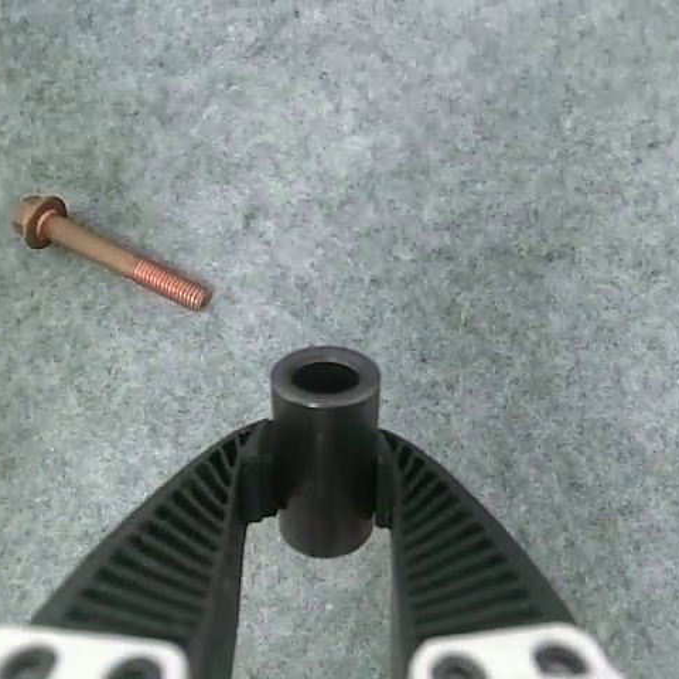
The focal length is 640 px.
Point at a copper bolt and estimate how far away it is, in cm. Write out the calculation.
Pixel: (108, 256)
Edge pixels: (15, 211), (203, 284)
Span in the image = sqrt((203 - 15)^2 + (284 - 211)^2) = 202 px
Actual span ≈ 7.1 cm
Distance = focal length * actual span / span in the image = 640 * 7.1 / 202 = 22.5 cm
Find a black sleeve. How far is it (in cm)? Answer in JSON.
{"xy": [324, 426], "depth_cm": 11.1}
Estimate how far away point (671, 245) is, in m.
0.224
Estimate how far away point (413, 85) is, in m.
0.242
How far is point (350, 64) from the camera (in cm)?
24.5
